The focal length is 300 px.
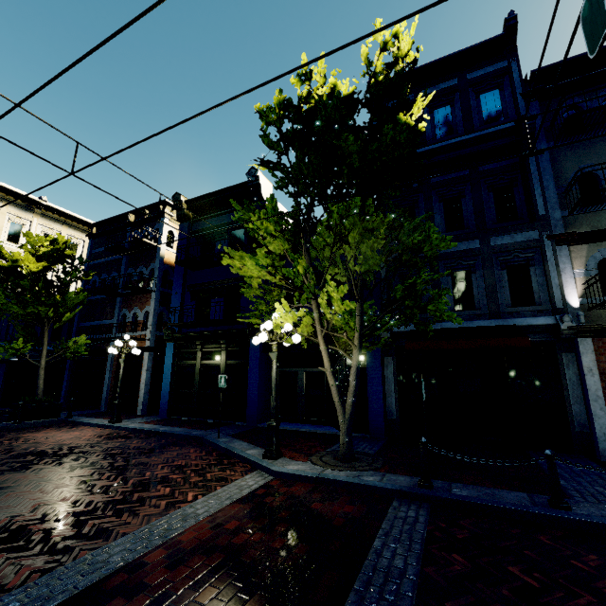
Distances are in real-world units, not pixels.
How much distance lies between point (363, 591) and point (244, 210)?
849cm

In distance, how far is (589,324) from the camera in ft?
28.5

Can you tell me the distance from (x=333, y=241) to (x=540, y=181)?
24.7ft

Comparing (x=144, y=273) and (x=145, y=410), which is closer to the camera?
(x=145, y=410)

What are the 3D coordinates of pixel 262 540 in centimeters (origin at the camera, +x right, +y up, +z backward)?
(-55, -322, -411)

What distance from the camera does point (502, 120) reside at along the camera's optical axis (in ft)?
35.2

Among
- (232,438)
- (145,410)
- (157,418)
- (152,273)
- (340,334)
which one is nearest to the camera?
(340,334)

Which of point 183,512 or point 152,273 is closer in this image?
point 183,512

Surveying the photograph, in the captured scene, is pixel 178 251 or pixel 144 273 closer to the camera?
pixel 178 251

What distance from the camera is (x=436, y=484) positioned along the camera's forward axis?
5.86 meters

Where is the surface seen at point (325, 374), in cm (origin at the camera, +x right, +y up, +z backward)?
(91, -293, -1242)

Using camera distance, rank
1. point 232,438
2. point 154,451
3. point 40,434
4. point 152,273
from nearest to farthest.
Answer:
point 154,451
point 232,438
point 40,434
point 152,273

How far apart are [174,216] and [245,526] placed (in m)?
17.9

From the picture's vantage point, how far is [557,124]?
952cm

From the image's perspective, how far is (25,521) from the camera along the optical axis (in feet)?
15.1

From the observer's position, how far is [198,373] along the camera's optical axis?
14023 millimetres

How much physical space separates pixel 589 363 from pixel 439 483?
5.80 m

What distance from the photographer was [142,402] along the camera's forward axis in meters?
15.4

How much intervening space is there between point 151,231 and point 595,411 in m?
19.6

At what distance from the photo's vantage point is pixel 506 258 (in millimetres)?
9805

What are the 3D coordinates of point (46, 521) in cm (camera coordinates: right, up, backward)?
(-390, -333, -462)

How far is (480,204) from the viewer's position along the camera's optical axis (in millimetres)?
10672

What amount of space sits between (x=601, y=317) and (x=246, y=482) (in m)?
10.4
